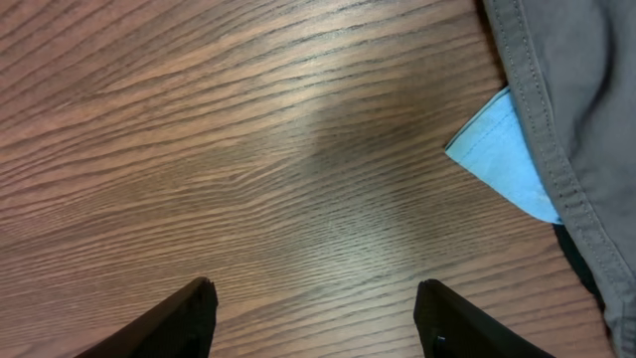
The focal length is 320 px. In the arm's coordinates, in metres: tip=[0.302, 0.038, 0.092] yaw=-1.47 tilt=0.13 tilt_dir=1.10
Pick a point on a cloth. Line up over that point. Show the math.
Cloth: pixel (487, 148)
Where the gripper would land: (335, 177)
Gap right in the image ≈ 0.080 m
Gap up in the image ≈ 0.021 m
Image right, in the arm's axes = (cos(yaw), sin(yaw)) = (cos(-1.47), sin(-1.47)) = (0.101, -0.995)
Image up, in the arm's axes = (-sin(yaw), cos(yaw)) = (0.995, 0.101)
Move = gap right · image right + gap up · image up = 0.080 · (0.101, -0.995) + 0.021 · (0.995, 0.101) = (0.029, -0.077) m
New position = tip + move = (0.302, 0.038) + (0.029, -0.077) = (0.331, -0.039) m
Distance to move = √(0.029² + (-0.077)²) = 0.082 m
Lined up to begin with (within 0.02 m)? 0.082 ≥ 0.02, so no
